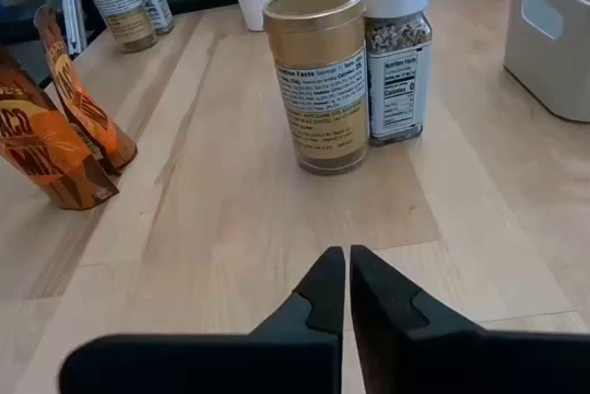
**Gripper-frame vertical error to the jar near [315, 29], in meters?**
Move 0.074 meters up.

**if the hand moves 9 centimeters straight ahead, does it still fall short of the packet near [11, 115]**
yes

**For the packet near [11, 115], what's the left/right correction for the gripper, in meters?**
From here, 0.197 meters to the left.

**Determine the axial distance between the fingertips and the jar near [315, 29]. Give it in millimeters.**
112 millimeters forward.

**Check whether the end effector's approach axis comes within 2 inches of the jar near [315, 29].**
no

